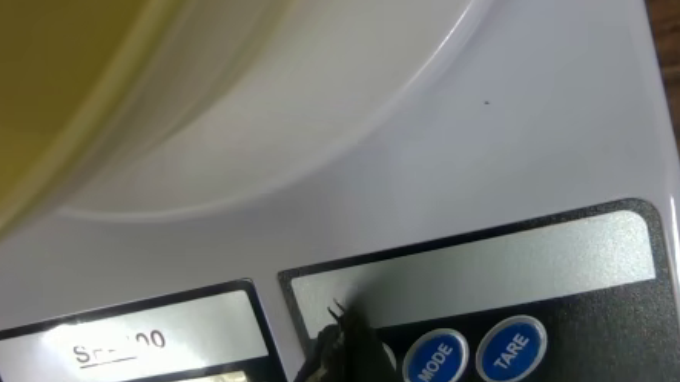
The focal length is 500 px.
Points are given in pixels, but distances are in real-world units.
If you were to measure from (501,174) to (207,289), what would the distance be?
0.061 meters

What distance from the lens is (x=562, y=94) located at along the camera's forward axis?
3.21 inches

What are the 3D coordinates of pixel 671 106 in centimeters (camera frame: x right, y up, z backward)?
(6.8, 1.7, -9.8)

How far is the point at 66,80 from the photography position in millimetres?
81

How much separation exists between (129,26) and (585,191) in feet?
0.260

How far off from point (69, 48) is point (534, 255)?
0.086 meters

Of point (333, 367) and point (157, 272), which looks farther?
point (157, 272)

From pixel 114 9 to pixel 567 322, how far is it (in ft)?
0.307

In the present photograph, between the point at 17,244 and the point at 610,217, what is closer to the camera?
the point at 610,217

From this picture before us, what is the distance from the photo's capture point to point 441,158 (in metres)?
0.087

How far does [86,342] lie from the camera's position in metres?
0.111

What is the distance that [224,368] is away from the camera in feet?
0.348

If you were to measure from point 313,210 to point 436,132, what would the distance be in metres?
0.027

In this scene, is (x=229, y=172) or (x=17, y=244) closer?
(x=229, y=172)

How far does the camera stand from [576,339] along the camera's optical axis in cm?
9.0

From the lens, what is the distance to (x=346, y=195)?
0.301ft

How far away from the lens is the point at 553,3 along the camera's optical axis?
8.0 cm

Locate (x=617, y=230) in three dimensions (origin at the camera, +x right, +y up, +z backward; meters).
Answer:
(0.048, -0.007, -0.084)

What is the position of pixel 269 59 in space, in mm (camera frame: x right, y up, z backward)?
(-11, 21, -78)

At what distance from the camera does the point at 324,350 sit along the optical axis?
97 mm

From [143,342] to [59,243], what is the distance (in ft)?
0.090
